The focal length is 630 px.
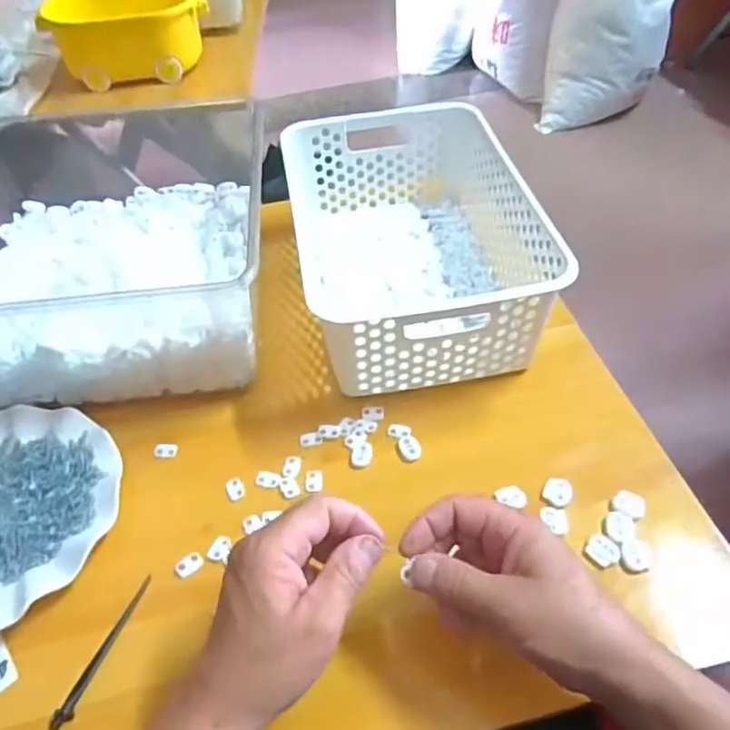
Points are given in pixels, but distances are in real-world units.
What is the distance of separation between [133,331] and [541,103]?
1.726 m

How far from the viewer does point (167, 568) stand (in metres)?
0.444

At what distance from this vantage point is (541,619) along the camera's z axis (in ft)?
1.046

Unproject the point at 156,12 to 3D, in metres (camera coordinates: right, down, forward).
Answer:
(-0.317, -0.537, 0.953)

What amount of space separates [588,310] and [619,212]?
1.038ft

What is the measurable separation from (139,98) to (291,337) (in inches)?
25.55

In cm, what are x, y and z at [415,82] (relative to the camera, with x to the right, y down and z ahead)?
(17.1, -96.1, 212.9)

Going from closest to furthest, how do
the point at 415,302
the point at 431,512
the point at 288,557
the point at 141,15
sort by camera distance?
the point at 288,557 → the point at 431,512 → the point at 415,302 → the point at 141,15

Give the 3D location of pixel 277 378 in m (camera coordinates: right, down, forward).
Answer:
(-0.079, 0.012, 0.567)

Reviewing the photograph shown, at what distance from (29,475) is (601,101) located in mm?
1735

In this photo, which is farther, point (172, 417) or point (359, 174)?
point (359, 174)

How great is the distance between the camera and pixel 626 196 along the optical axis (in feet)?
5.763

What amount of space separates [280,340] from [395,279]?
5.16 inches

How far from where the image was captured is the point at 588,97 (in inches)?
67.73

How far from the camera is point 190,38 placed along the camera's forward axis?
3.243 ft

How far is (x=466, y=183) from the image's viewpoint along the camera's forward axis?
27.56 inches

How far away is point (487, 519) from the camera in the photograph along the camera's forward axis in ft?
1.185

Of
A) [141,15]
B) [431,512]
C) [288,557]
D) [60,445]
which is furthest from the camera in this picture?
[141,15]

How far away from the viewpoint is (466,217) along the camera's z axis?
698 millimetres

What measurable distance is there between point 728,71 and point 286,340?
193.8 centimetres

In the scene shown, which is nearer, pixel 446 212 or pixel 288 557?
pixel 288 557

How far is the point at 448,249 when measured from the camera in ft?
2.133

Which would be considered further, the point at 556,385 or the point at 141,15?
the point at 141,15
